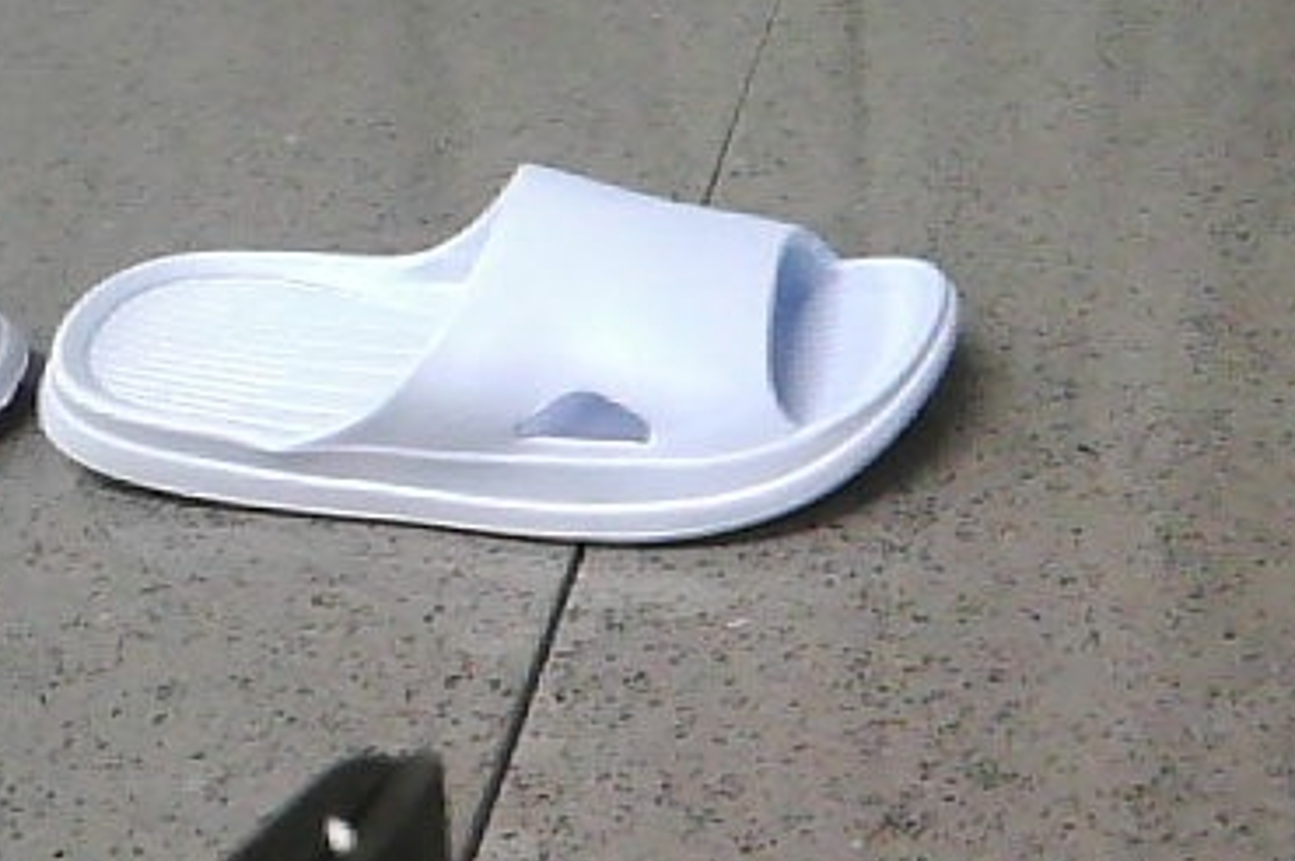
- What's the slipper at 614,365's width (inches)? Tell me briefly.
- About 3.7 inches across.
